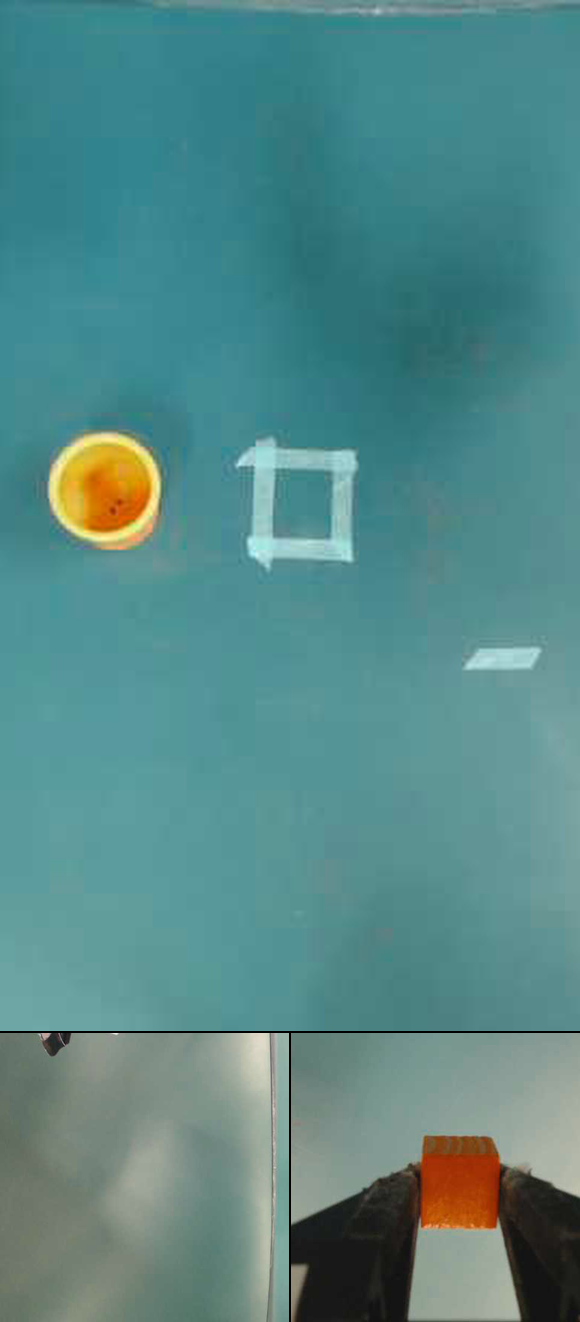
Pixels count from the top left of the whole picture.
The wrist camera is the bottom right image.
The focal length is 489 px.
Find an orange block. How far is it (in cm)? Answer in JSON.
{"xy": [459, 1184], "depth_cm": 14.0}
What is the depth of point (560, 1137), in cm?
32.7
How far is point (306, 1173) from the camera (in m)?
0.35
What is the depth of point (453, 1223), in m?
0.14
